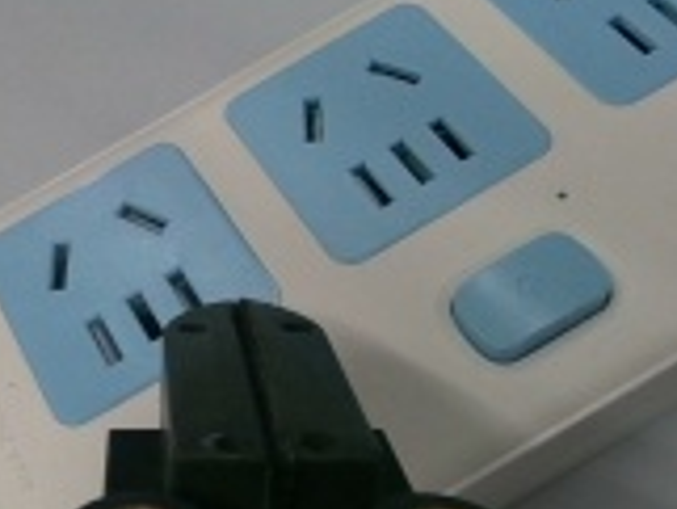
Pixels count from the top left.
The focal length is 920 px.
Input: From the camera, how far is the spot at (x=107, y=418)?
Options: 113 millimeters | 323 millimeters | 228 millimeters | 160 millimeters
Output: 113 millimeters
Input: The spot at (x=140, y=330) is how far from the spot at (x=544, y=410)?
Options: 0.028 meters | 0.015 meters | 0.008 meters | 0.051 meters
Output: 0.051 meters
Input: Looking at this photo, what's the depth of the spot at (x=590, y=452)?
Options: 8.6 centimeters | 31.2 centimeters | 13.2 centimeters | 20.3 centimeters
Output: 13.2 centimeters
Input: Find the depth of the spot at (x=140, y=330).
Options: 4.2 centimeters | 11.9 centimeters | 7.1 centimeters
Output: 11.9 centimeters
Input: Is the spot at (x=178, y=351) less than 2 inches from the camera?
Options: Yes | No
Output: No
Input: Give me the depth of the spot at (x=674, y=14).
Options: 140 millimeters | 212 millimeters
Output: 140 millimeters
